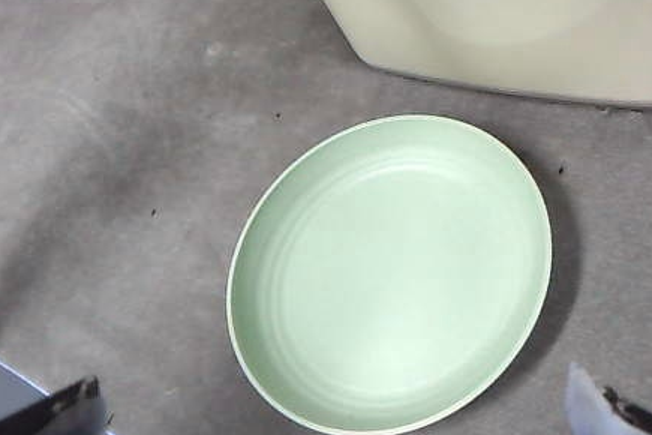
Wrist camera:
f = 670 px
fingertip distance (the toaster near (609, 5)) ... 0.251 meters
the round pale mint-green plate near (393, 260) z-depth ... 0.404 meters
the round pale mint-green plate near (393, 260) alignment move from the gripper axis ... Right: 0.031 meters, then down: 0.071 meters
